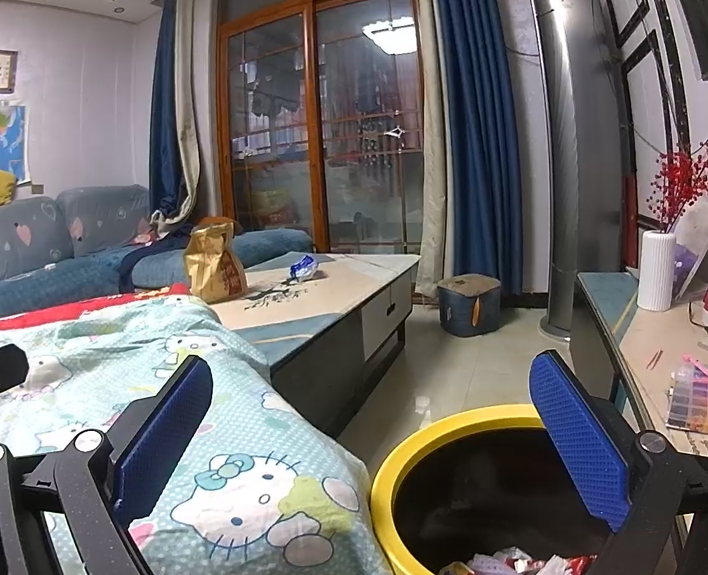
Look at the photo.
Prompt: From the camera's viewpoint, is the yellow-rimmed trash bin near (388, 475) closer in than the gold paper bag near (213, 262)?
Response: yes

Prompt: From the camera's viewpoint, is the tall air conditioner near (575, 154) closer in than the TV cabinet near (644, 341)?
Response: no

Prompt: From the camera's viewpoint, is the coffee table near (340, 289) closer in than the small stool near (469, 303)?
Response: yes

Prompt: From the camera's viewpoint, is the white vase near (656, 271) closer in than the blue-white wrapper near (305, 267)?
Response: yes

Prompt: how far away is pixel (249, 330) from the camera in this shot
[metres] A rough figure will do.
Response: 0.98 metres from the camera.

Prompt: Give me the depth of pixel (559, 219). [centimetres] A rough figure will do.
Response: That's 162 centimetres.

